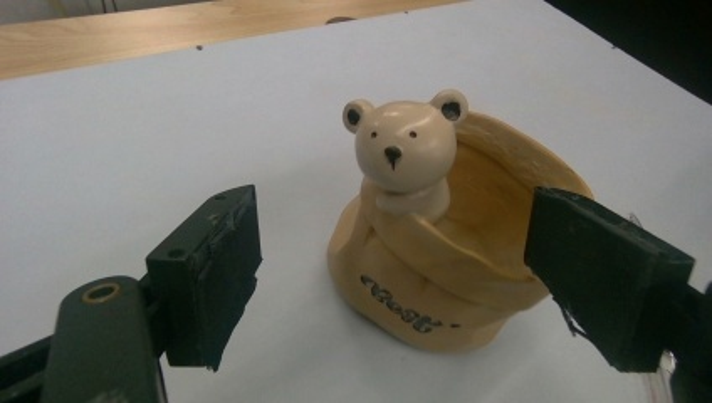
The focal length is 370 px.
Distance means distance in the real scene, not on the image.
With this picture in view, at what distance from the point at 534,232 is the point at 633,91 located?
1.151 feet

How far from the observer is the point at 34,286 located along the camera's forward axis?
0.151 metres

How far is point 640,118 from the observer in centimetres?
31.5

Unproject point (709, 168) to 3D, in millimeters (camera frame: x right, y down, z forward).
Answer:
(280, -26, 287)

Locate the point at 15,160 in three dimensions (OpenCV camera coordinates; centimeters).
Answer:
(-17.5, -2.1, 18.6)

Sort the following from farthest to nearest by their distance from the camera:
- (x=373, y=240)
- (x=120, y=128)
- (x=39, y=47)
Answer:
(x=39, y=47) > (x=120, y=128) > (x=373, y=240)

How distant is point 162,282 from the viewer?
0.210 ft

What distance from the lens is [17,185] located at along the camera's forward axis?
177 millimetres

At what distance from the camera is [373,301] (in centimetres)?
14.6

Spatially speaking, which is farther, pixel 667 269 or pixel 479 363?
pixel 479 363

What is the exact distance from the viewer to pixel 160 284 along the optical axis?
64mm

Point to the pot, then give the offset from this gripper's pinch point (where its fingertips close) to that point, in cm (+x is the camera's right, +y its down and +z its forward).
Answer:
(435, 277), offset (1.5, 2.2, 0.2)

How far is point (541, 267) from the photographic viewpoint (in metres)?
0.092

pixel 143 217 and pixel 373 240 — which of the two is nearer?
pixel 373 240

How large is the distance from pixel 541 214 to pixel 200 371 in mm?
136

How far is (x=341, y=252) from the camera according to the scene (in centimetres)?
14.7

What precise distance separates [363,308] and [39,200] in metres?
0.164

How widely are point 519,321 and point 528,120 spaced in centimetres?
17.2
